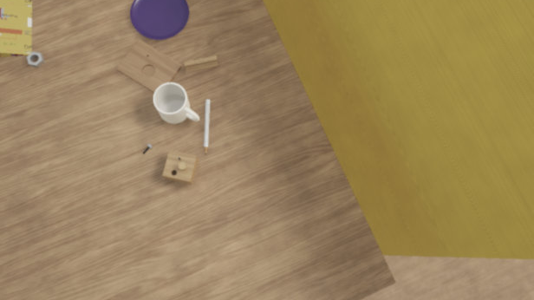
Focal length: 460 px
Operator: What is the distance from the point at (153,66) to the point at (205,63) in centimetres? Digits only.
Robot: 13.0
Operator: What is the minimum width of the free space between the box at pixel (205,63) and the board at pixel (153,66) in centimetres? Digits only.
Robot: 1.0
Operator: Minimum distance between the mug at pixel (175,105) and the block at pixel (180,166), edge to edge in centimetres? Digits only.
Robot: 7.2
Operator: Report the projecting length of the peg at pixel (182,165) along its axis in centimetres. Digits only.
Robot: 1.9
